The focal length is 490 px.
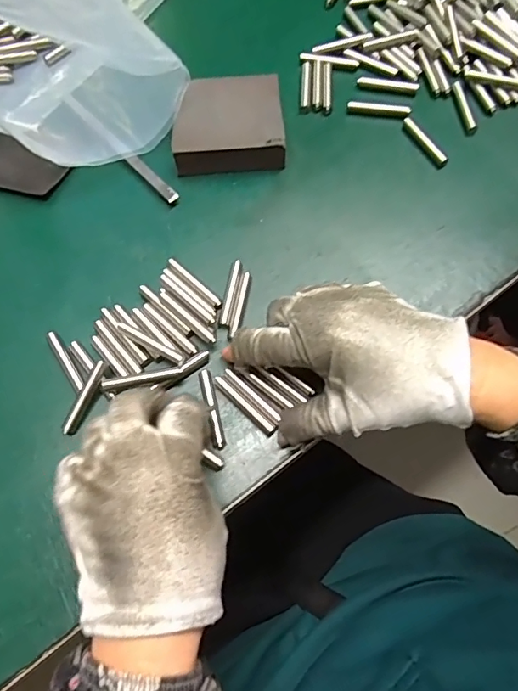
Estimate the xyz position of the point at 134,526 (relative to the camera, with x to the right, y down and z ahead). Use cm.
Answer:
(-5.6, 8.2, 22.1)

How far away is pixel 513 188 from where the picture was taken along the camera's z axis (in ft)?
1.200

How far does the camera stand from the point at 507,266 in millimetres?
336

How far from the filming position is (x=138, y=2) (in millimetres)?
432

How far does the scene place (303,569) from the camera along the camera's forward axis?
42.5 cm

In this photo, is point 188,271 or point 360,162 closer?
point 188,271

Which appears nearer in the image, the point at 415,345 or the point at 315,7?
the point at 415,345

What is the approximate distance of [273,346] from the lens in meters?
0.272

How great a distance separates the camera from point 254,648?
38.8 cm

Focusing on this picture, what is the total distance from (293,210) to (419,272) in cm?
10.0

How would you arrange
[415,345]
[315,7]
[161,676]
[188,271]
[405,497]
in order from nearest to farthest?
[161,676], [415,345], [188,271], [315,7], [405,497]

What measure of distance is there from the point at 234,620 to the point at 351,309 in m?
0.308

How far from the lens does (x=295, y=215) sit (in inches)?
14.01

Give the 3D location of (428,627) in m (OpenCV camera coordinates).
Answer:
(0.091, 0.151, 0.262)

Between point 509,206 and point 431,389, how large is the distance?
0.200m

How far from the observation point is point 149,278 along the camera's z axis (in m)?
0.332

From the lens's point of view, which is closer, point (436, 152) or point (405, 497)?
point (436, 152)

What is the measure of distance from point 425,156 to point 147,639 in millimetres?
361

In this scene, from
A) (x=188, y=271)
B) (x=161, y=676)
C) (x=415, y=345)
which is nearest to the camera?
(x=161, y=676)

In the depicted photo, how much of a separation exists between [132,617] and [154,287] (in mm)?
196

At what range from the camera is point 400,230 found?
0.349 meters

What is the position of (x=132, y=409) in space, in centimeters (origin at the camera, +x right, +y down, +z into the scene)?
(-6.4, 3.2, 24.7)

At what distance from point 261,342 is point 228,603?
0.890 feet
